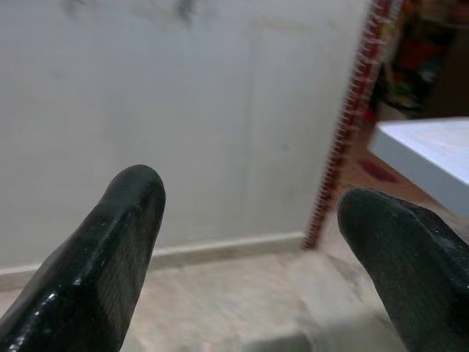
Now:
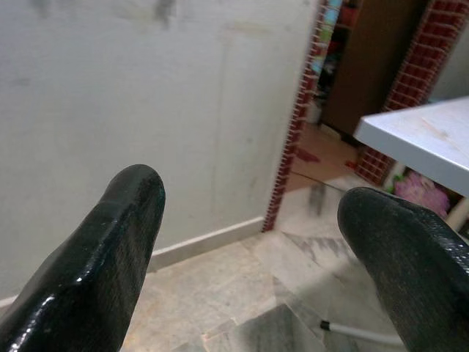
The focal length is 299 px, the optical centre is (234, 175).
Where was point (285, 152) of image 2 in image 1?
[330, 164]
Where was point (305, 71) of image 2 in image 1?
[355, 73]
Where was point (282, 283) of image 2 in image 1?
[309, 311]
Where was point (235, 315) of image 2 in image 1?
[245, 332]
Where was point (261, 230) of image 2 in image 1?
[301, 248]
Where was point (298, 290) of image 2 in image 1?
[326, 323]
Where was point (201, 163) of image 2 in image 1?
[228, 166]
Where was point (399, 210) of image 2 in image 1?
on the gripper
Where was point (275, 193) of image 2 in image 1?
[318, 209]
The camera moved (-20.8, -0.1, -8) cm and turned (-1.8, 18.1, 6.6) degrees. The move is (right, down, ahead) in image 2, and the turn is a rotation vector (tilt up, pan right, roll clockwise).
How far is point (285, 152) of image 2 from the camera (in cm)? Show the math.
Same point in image 1: (330, 164)
Lens distortion: small
Corrected for the turn = (330, 164) rotated by (1.8, -18.1, -6.6) degrees = (230, 150)
Disparity in x = 230 - 285 = -55 px
Pixels from centre = 230 - 234 = -4 px
Depth = (focal length * move right - pixels from centre * move ahead) / disparity = (299 * (-20.8) - (-4) * (-8)) / (-55) = (-6219.2 - 32) / (-55) = -6251.2 / (-55) = 113.7 cm
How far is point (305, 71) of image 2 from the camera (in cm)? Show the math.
Same point in image 1: (355, 73)
Lens distortion: small
Corrected for the turn = (355, 73) rotated by (1.8, -18.1, -6.6) degrees = (243, 62)
Disparity in x = 243 - 305 = -62 px
Pixels from centre = 243 - 234 = 9 px
Depth = (focal length * move right - pixels from centre * move ahead) / disparity = (299 * (-20.8) - 9 * (-8)) / (-62) = (-6219.2 - (-72)) / (-62) = -6147.2 / (-62) = 99.1 cm
